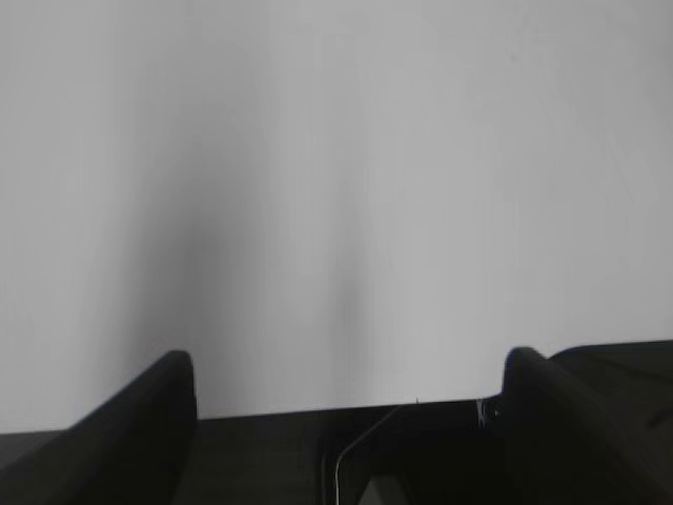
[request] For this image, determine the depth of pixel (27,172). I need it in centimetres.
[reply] 30
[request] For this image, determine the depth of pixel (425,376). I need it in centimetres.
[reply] 28
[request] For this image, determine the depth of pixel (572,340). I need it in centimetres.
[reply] 29
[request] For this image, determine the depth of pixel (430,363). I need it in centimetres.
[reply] 28
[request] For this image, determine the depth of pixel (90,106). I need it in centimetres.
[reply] 31
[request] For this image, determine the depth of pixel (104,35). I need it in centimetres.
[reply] 31
